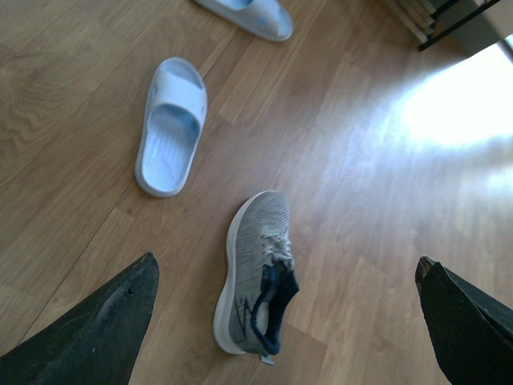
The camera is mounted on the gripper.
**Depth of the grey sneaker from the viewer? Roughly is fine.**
18 inches, roughly.

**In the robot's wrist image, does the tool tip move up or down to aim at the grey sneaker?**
Direction: down.

